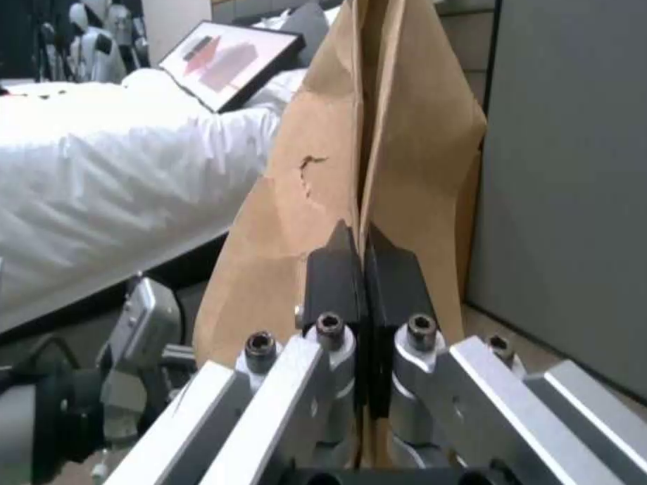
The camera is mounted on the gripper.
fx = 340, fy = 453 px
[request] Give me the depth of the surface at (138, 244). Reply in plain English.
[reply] Maybe 34.3 in.
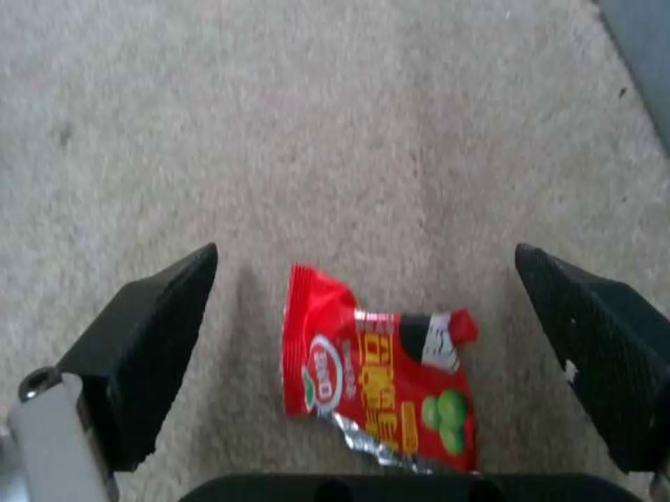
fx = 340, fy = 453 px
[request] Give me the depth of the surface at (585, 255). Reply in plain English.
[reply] Maybe 5.7 in.
